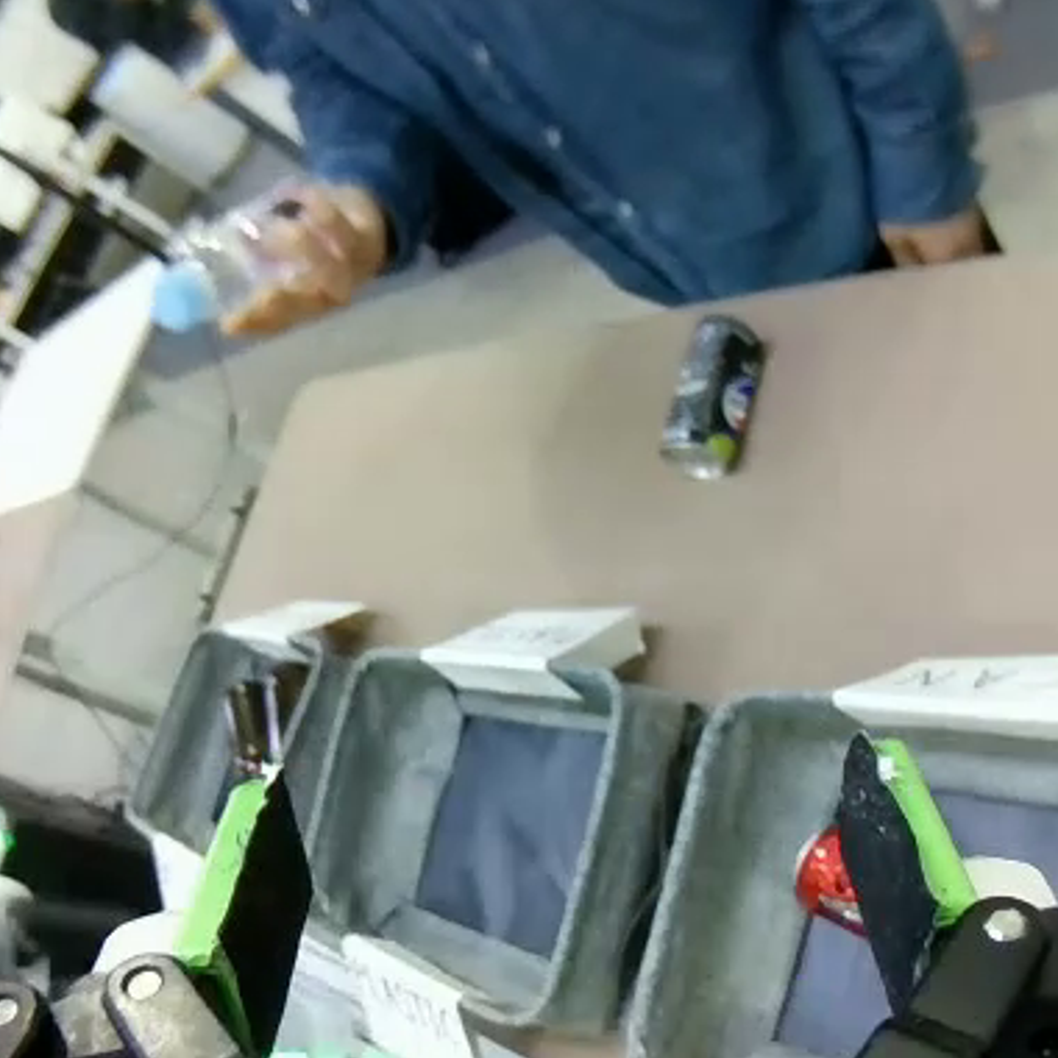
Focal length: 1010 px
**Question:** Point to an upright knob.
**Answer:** I can't spot any upright knob.

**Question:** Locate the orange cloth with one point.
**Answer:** I don't see an orange cloth.

